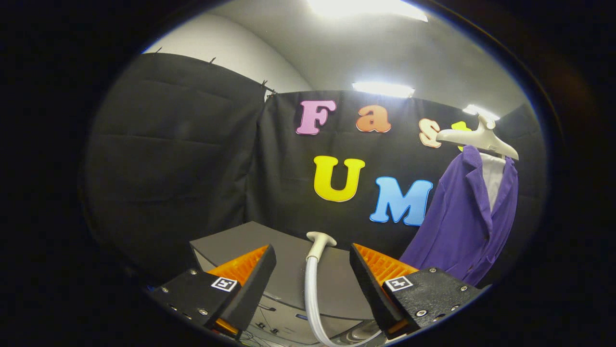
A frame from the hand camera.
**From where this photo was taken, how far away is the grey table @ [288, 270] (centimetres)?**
Roughly 30.3 cm from the viewpoint.

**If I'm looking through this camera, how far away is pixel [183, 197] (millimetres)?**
I'd estimate 625 mm.

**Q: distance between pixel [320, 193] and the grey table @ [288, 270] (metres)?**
The distance is about 0.619 m.

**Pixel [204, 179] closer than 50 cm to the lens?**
Nope

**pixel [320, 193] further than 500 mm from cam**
Yep

